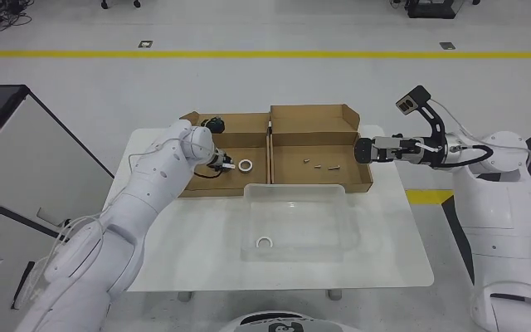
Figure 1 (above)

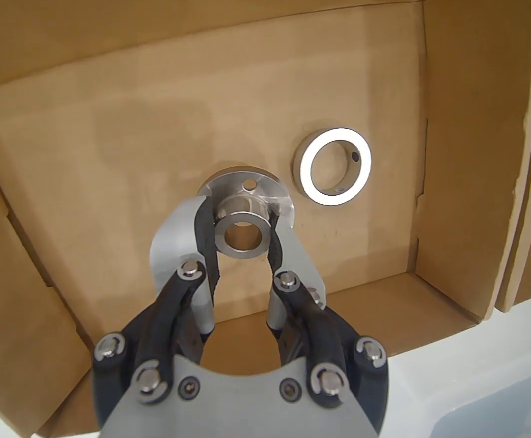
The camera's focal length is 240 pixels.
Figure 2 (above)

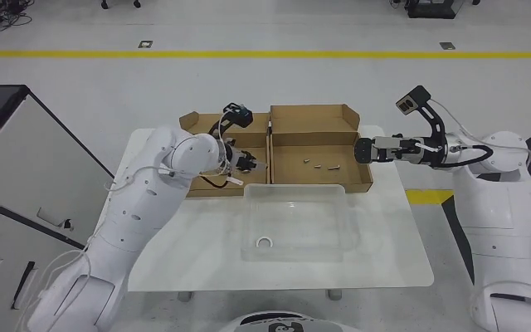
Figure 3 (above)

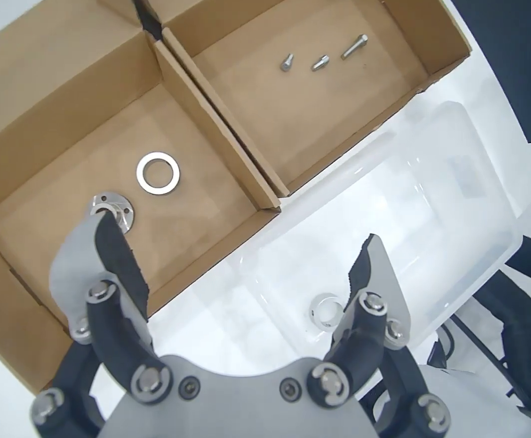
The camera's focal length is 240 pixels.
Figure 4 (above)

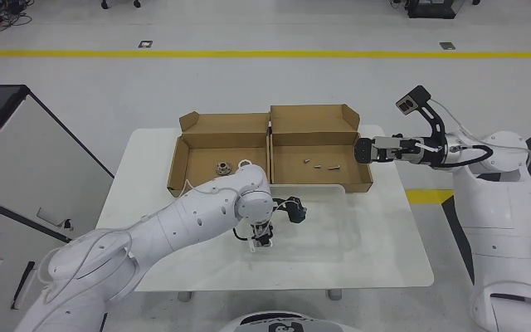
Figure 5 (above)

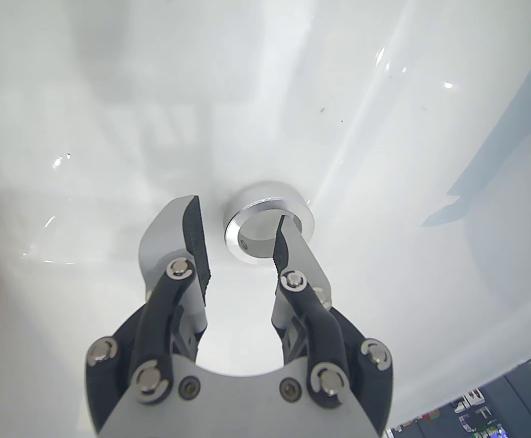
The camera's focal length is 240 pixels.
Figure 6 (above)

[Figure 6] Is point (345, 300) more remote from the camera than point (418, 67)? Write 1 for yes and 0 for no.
1
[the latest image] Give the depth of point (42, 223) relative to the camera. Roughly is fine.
115 mm
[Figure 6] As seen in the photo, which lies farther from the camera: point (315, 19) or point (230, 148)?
point (230, 148)
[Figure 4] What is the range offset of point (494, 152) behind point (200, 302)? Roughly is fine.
109 mm
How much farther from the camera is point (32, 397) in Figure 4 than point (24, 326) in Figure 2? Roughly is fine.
125 mm
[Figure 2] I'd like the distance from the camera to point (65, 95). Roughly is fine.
122 mm
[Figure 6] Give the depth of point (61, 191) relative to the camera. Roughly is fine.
108 mm
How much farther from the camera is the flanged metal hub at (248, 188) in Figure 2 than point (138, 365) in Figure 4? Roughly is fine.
73 mm
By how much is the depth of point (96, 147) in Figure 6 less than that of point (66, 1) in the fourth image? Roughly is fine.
198 mm
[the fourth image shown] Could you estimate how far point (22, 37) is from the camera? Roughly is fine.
283 mm
